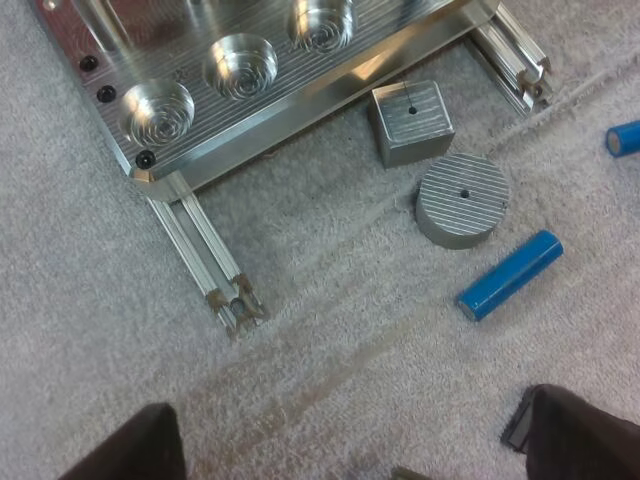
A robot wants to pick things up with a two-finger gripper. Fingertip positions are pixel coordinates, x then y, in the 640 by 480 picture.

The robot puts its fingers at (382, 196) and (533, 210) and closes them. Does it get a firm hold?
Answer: Yes

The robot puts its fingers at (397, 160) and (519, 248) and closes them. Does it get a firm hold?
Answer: No

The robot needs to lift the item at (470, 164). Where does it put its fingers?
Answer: [[402, 183], [513, 232]]

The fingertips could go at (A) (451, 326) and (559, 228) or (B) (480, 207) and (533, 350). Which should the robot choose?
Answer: A

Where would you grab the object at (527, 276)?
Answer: [[451, 328], [559, 226]]

